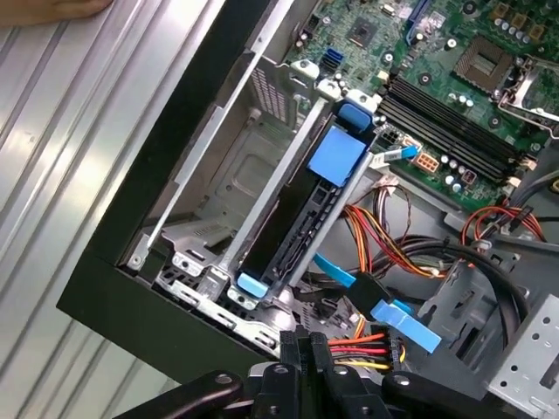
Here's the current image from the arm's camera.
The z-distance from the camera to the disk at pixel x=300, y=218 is 19 centimeters.
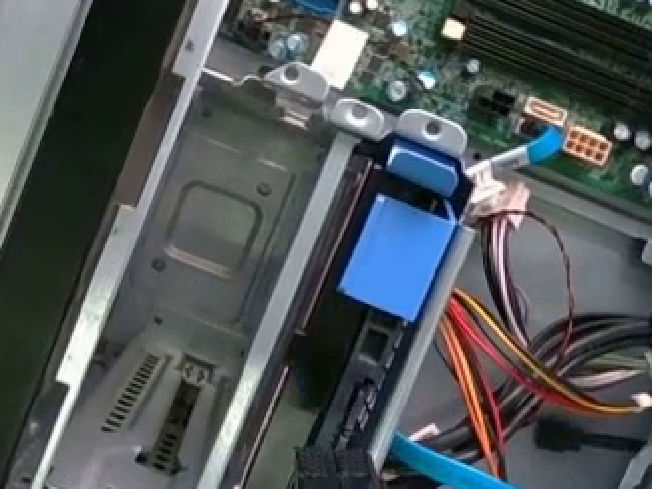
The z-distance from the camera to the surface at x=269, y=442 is 20 centimeters.
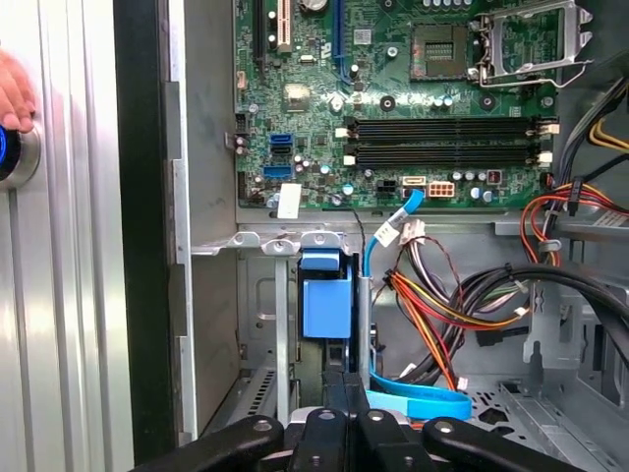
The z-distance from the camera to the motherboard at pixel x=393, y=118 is 30 centimeters.
